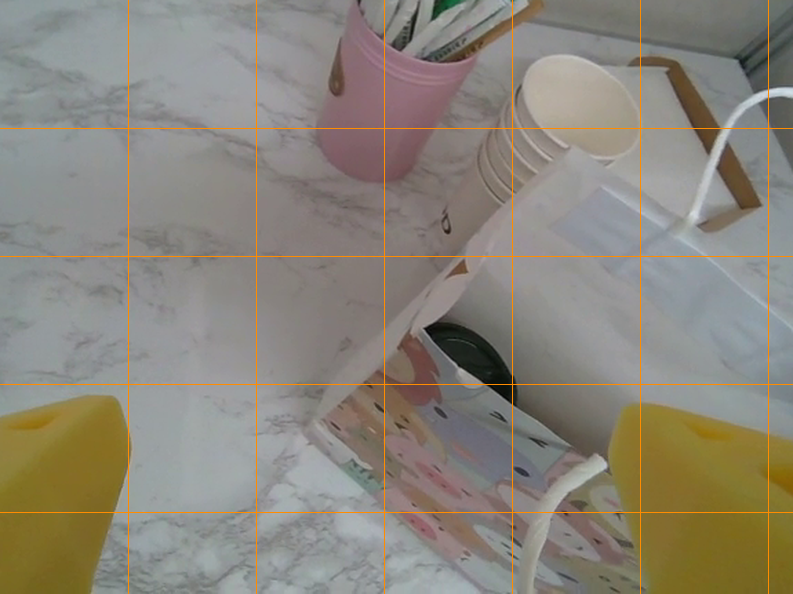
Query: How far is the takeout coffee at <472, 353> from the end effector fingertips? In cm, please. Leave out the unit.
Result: 24.4
